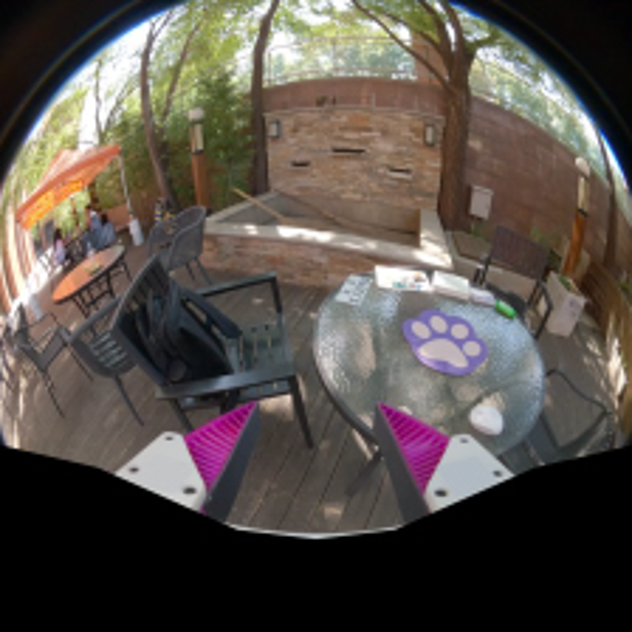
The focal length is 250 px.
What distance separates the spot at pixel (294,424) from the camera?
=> 4.0 ft.
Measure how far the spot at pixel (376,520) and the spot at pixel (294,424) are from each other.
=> 2.2 ft.
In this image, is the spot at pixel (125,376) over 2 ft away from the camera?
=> Yep.
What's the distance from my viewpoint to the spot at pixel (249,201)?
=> 10.4 ft.
